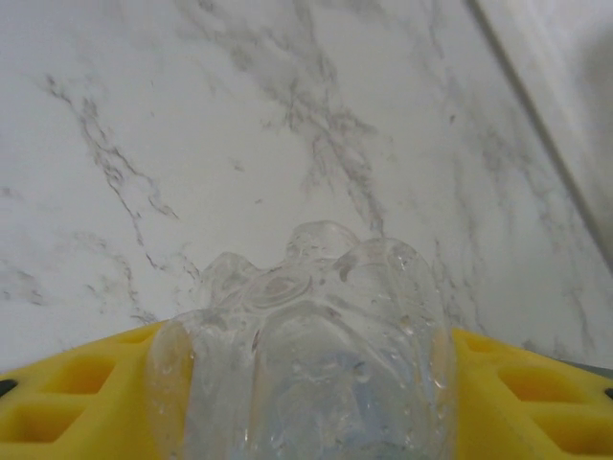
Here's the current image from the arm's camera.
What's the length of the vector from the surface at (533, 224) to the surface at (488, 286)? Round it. 0.09 meters
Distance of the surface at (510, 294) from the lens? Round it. 0.36 meters
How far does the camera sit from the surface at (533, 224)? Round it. 0.38 meters
